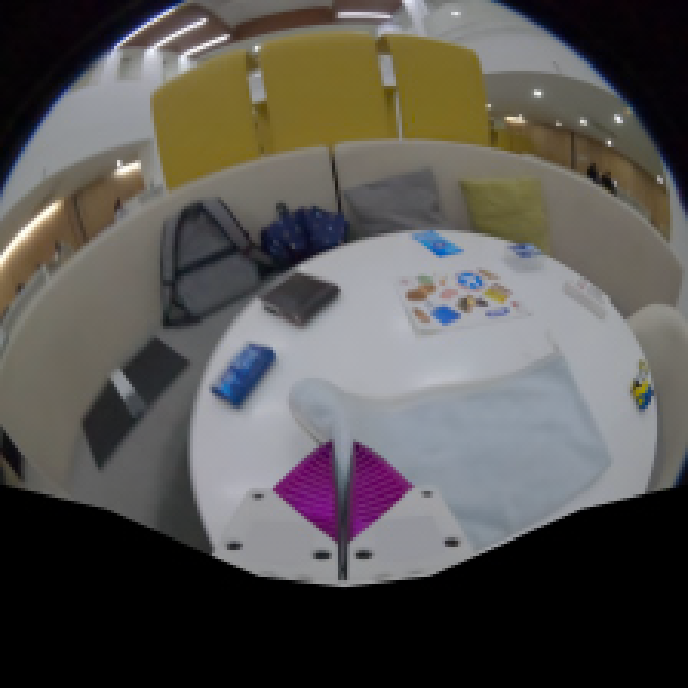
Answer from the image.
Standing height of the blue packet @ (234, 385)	1.0 inches
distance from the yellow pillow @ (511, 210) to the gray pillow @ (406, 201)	18.8 inches
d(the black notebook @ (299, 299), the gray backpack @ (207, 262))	27.0 inches
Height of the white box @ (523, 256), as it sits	1.4 inches
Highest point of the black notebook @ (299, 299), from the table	1.0 inches
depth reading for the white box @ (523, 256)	17.5 inches
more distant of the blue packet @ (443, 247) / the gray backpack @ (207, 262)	The gray backpack
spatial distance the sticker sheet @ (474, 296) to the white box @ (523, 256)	7.1 inches
